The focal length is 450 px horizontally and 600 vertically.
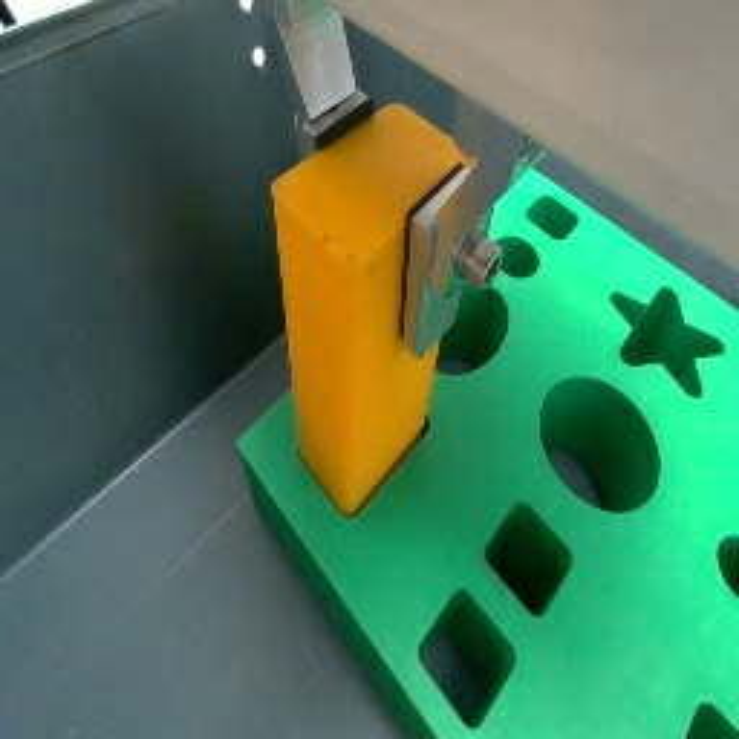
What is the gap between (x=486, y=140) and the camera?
10.0cm

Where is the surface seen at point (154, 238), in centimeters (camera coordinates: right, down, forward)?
(-10.2, -4.8, 22.0)

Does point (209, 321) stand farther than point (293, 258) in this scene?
Yes

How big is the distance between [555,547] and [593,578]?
16 millimetres

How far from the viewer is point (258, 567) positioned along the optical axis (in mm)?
221

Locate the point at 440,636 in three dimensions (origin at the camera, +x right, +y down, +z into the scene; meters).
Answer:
(0.036, 0.092, 0.206)

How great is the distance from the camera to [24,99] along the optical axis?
0.565 feet

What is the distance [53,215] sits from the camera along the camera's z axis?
0.621 feet

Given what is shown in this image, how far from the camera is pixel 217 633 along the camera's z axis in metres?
0.207

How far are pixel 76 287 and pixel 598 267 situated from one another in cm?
26.8

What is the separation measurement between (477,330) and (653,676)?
14.5cm

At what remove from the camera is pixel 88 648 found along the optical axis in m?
0.203

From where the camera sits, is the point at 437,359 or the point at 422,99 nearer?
the point at 437,359

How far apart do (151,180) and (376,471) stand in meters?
0.147

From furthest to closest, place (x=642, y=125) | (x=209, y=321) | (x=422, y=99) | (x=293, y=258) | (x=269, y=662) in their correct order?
(x=422, y=99) > (x=209, y=321) > (x=269, y=662) > (x=293, y=258) > (x=642, y=125)

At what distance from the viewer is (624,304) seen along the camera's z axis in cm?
24.4

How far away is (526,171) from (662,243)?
105 mm

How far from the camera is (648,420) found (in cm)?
20.6

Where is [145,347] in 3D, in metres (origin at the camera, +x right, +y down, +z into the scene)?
(-0.112, -0.008, 0.234)

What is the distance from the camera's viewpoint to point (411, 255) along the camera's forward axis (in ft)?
0.387

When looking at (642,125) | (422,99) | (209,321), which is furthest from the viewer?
(422,99)

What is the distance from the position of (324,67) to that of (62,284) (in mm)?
149

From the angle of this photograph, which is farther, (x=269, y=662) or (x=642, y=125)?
(x=269, y=662)
